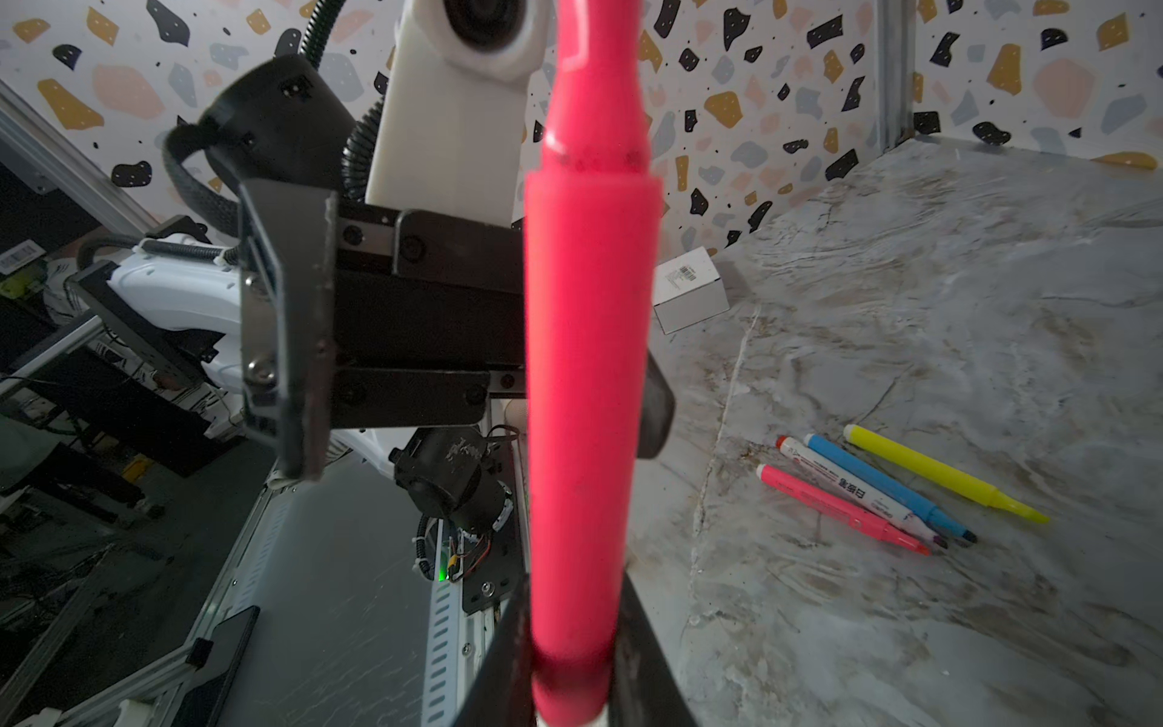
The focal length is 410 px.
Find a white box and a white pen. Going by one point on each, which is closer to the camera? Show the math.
White box: pixel (688, 283), depth ≈ 54.0 cm
White pen: pixel (838, 478), depth ≈ 33.0 cm
Depths: 33.0 < 54.0
Closer to the camera: white pen
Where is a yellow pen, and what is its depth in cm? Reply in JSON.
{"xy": [951, 478], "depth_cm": 29.8}
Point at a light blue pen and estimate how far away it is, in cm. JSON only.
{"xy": [918, 503], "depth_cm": 29.6}
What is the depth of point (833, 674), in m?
0.267
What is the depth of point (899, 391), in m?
0.369
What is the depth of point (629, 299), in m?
0.049
